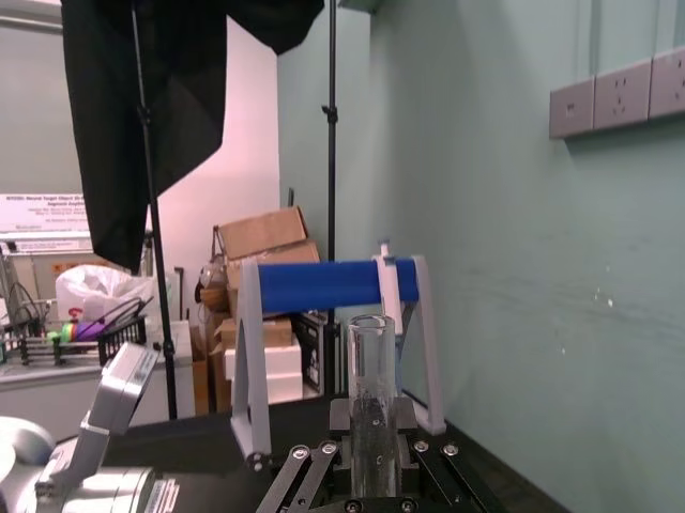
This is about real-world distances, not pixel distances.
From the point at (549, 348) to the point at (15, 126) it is 2.9 meters.
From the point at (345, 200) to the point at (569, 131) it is 1.1 meters.
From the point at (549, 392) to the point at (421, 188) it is 0.7 meters.
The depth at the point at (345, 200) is 1.8 meters.
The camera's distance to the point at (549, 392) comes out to 0.9 meters.
